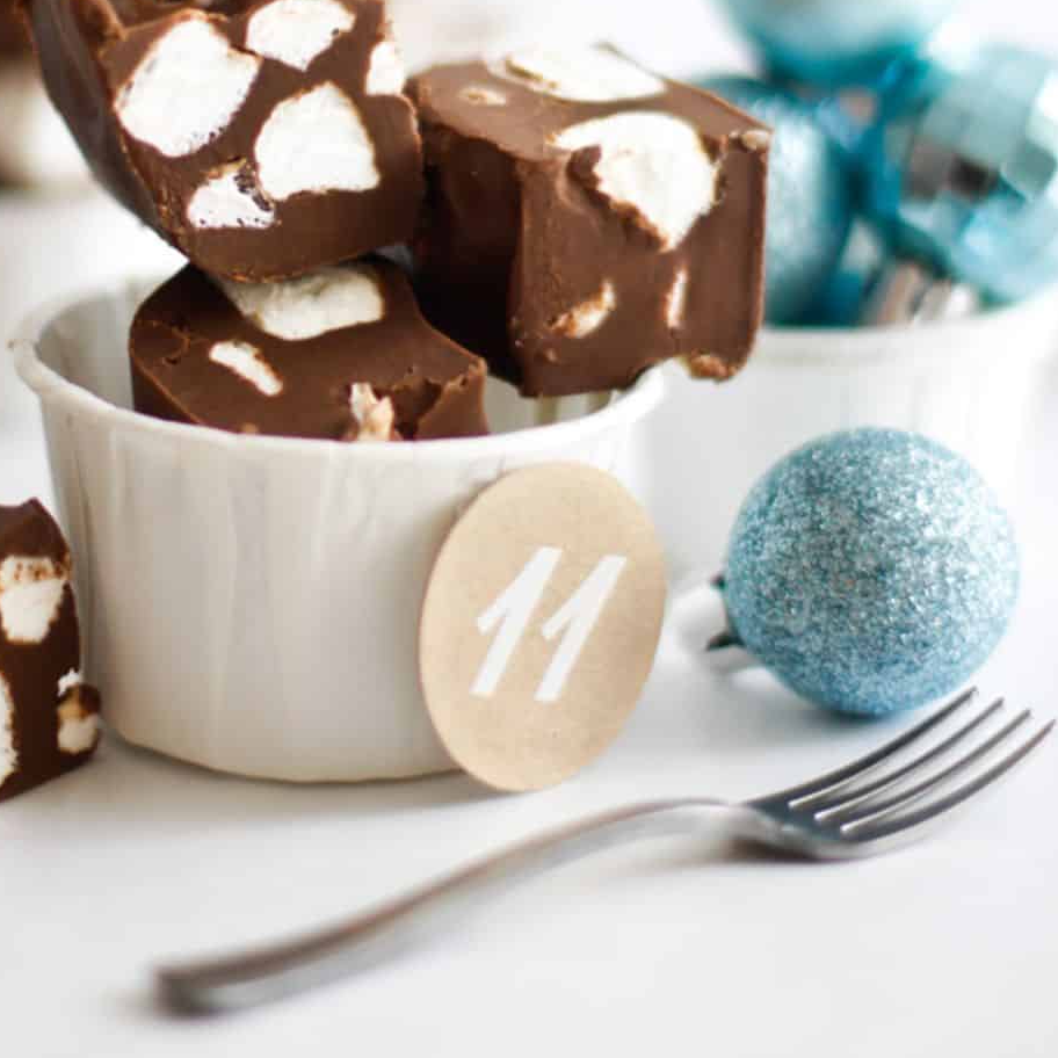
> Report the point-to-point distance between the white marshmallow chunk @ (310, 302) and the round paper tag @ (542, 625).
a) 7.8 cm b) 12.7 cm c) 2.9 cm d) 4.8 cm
d)
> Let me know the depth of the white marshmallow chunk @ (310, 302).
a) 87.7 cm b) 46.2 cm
b)
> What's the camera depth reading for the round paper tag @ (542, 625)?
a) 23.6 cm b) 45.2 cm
b)
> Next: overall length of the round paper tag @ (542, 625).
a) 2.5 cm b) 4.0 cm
b)
